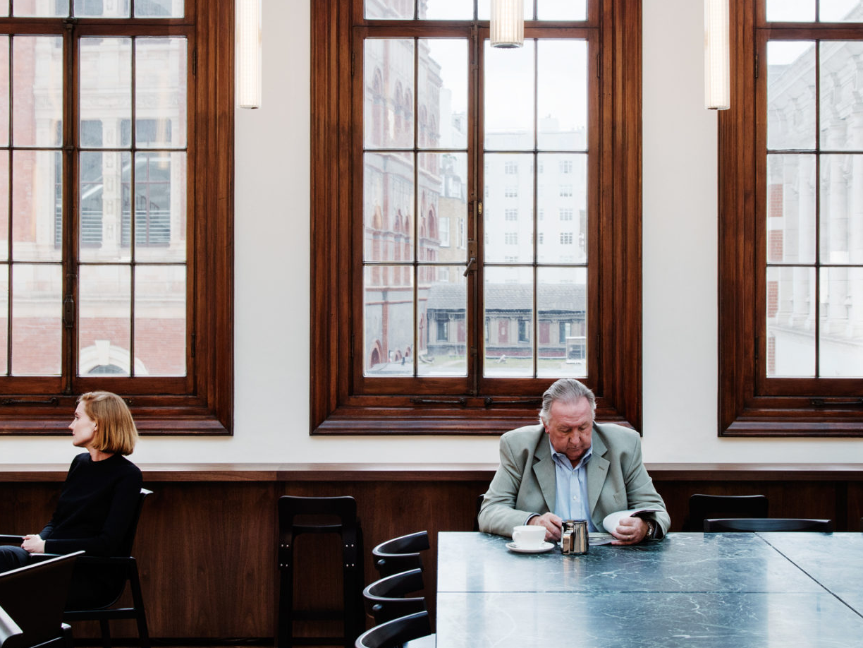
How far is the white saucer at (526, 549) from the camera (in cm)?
377.1
